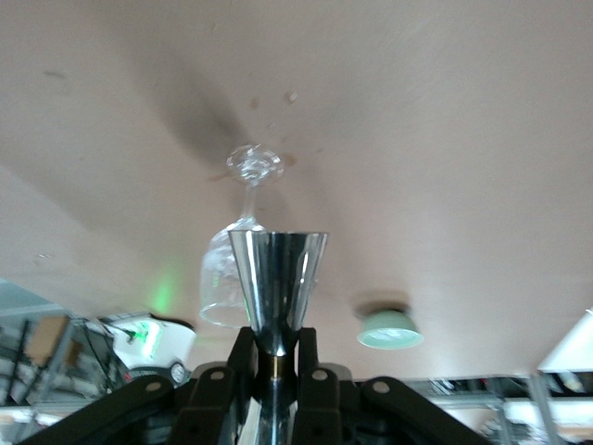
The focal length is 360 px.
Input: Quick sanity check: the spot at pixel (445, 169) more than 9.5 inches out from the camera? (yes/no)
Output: Yes.
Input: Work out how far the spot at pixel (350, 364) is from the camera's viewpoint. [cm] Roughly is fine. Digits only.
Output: 120
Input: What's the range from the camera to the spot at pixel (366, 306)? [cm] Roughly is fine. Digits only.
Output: 79
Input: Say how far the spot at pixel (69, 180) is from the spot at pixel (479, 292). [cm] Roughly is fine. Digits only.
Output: 74
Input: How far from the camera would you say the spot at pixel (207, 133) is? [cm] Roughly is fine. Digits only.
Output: 41
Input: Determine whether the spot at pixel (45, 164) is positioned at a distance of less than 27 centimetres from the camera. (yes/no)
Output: No.
